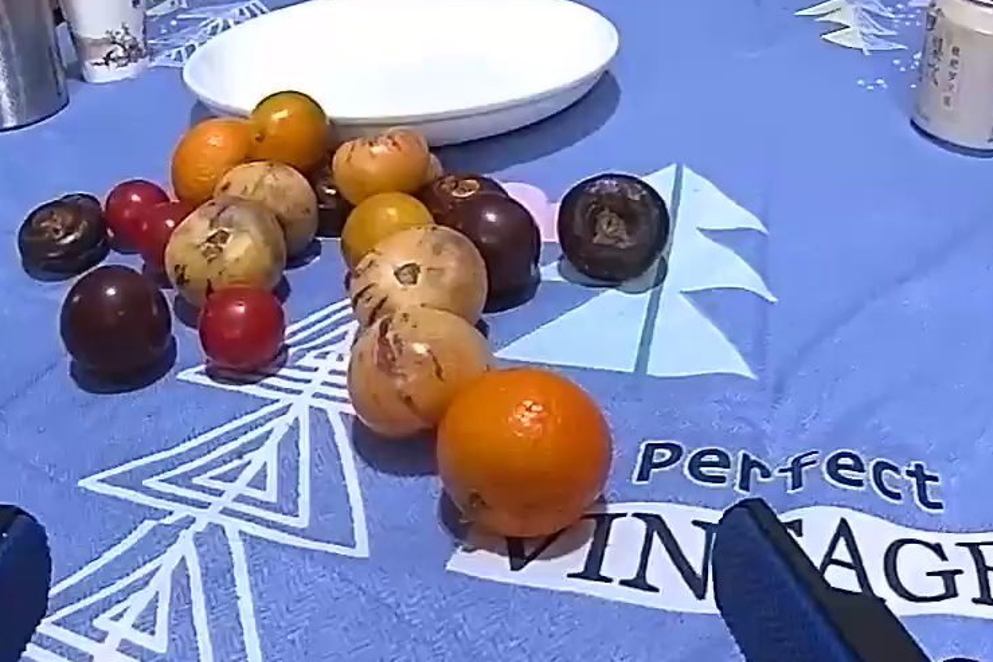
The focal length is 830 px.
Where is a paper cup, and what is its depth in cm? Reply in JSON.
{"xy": [105, 18], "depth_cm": 55.6}
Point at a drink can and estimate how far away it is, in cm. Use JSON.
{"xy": [972, 65], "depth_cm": 36.1}
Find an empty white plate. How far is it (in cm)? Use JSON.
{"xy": [401, 65], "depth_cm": 52.3}
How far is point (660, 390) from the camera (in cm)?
25.9
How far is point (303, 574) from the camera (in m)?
0.21
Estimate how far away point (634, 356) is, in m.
0.28
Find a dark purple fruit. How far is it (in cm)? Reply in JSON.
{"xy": [114, 320], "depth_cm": 27.3}
